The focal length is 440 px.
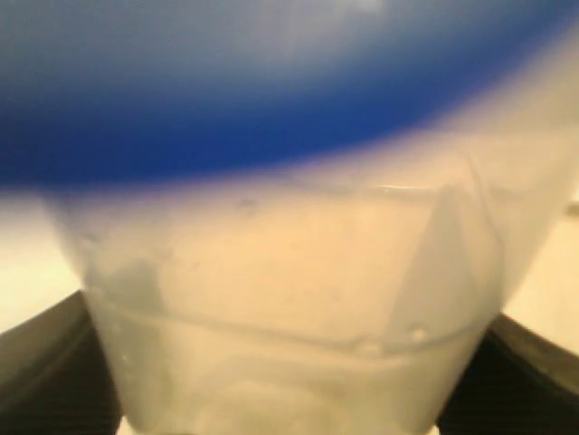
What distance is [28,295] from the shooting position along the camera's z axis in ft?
0.834
